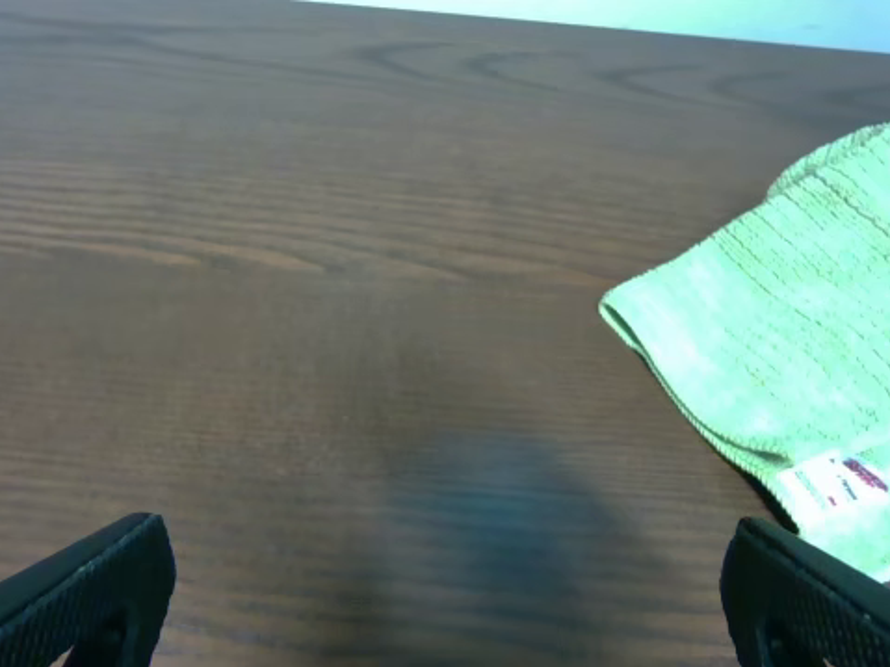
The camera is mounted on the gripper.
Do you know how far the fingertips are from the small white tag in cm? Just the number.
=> 21.7
